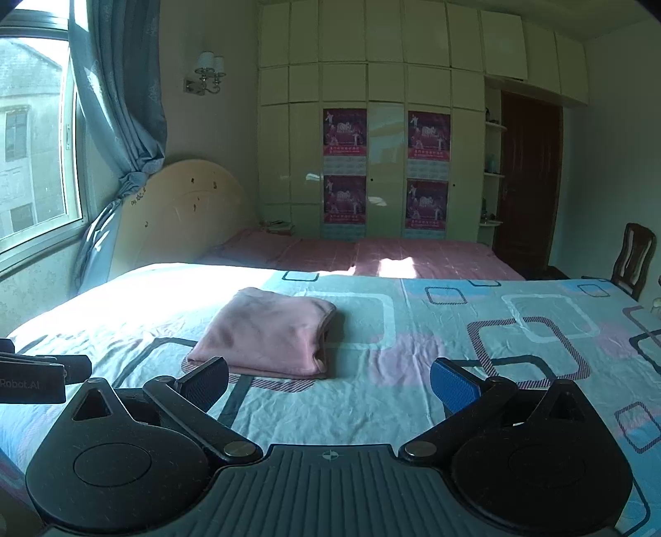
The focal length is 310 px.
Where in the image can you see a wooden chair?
[636,256]

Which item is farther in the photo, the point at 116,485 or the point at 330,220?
the point at 330,220

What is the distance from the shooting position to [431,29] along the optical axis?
1.990 metres

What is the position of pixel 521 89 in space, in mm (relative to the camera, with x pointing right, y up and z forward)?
(1973, 2033, 2255)

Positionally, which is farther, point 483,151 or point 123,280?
point 483,151

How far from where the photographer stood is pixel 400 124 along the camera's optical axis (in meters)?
2.436

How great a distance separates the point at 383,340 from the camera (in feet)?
1.997

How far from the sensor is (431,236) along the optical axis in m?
2.797

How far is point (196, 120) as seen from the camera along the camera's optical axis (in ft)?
5.355

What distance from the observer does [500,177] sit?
2.855 meters

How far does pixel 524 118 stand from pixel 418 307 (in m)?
3.280

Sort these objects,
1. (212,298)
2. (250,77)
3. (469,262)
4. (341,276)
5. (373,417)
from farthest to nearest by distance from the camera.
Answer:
(250,77), (469,262), (341,276), (212,298), (373,417)

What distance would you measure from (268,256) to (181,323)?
1.372 meters

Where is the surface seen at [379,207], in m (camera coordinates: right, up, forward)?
(0.454, 0.720, 2.758)

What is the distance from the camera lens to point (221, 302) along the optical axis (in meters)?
0.762

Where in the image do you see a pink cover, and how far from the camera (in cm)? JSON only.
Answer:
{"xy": [372, 256], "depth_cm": 187.4}

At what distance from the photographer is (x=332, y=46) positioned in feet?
7.203

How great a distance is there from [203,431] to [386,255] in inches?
74.17

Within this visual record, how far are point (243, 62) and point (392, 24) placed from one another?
1393mm
